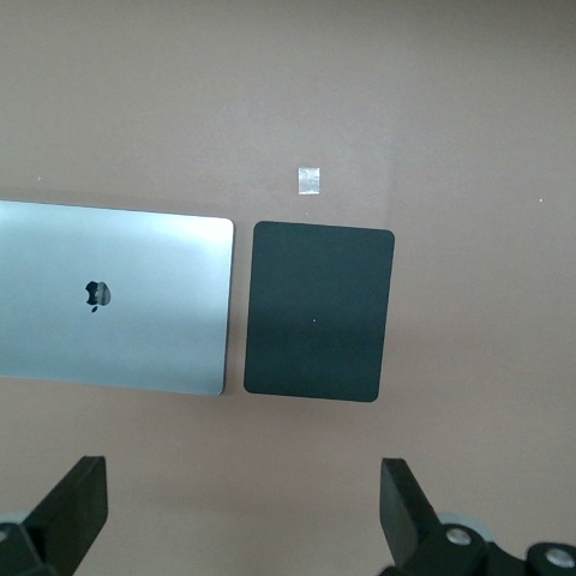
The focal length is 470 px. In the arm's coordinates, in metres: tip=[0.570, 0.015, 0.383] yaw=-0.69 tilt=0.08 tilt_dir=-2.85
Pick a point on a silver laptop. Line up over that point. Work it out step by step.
Silver laptop: pixel (93, 294)
Spot straight below the gripper: (279, 295)
Offset right in the image ~ -0.220 m
Offset up in the image ~ 0.005 m
Image right, in the arm's axes = (cos(yaw), sin(yaw)) = (cos(-0.69), sin(-0.69)) = (0.771, -0.637)
Image up, in the arm's axes = (-sin(yaw), cos(yaw)) = (0.637, 0.771)
Move = offset right * image right + offset up * image up = -0.220 * (0.771, -0.637) + 0.005 * (0.637, 0.771) = (-0.166, 0.144) m
Goal = tip + move = (0.570, 0.015) + (-0.166, 0.144) = (0.404, 0.159) m
Length of the move = sqrt((-0.166)**2 + 0.144**2) = 0.220 m
Lined up before moving (within 0.02 m)? 0.220 >= 0.02, so no
